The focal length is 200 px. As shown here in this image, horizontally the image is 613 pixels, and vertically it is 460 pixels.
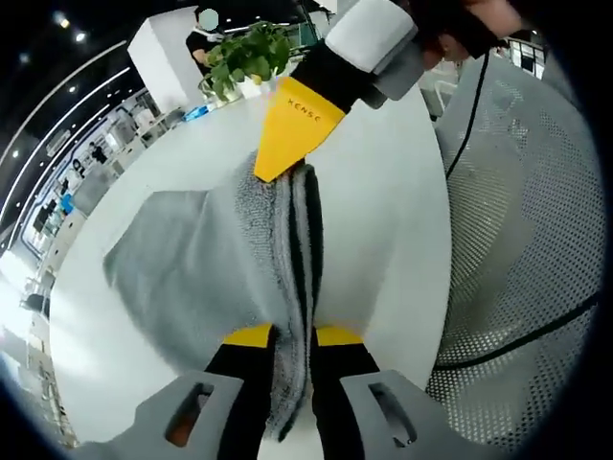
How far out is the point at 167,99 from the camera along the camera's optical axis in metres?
2.311

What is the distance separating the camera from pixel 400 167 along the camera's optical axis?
0.208 m

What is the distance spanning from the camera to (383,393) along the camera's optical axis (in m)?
0.048

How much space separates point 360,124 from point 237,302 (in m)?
0.317

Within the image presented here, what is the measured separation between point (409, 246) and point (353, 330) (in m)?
0.080

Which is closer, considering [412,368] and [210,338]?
[412,368]

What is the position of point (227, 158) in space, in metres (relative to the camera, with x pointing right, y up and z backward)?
(-0.130, 0.133, -0.330)

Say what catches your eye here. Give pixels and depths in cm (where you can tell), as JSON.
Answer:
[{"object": "potted plant", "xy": [244, 57]}, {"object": "white mesh chair", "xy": [517, 210]}, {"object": "grey towel", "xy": [206, 264]}, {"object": "white table", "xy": [383, 220], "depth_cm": 17.1}]

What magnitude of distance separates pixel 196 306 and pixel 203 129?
0.606 m

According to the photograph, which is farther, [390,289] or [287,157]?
[390,289]

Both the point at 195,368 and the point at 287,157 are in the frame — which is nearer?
the point at 287,157

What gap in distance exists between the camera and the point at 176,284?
0.168 meters

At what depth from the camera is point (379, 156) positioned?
22.8 centimetres

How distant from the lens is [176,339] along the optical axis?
133mm

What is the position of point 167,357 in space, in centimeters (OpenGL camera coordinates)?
(-11.9, -11.1, -12.6)

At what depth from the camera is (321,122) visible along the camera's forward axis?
0.065m

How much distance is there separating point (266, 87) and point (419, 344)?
2.745 feet

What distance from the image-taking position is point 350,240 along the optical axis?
0.168m
